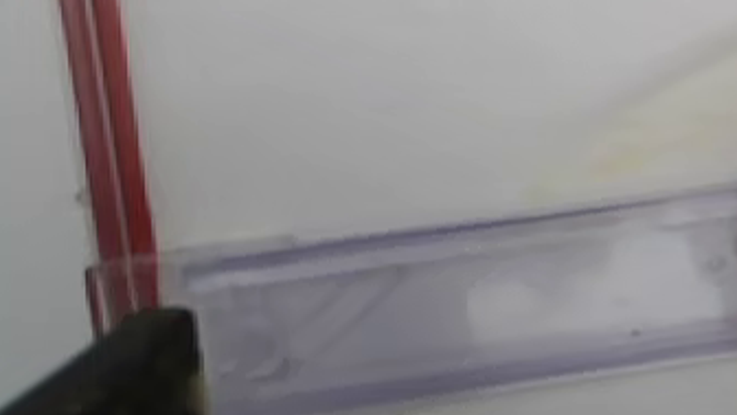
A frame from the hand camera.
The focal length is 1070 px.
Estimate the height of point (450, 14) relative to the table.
0.0 cm
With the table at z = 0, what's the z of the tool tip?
9.0 cm
